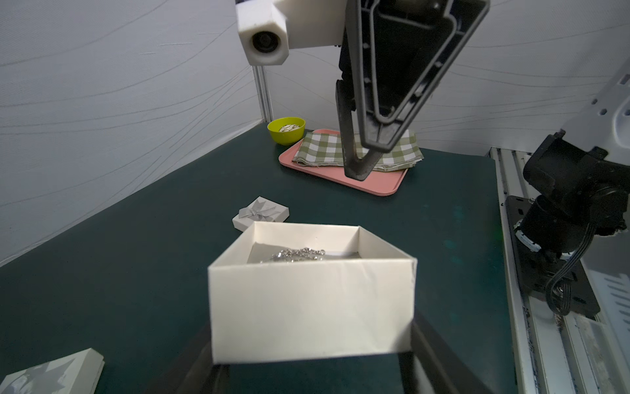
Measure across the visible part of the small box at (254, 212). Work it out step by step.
Real size: about 9.4 cm
Opposite edges: (232, 218), (283, 206)
Size in pixels = sqrt((283 - 232)^2 + (218 - 206)^2) = 52 px
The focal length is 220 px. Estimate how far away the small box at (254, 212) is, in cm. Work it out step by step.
Distance from the camera = focal length * real size / size in pixels = 220 * 9.4 / 52 = 39.8 cm
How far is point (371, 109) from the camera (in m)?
0.108
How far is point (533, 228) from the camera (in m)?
0.310
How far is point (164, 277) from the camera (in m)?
0.337
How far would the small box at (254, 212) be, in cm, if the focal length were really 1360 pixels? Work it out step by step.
Distance from the camera = focal length * real size / size in pixels = 1360 * 9.4 / 52 = 245.8 cm
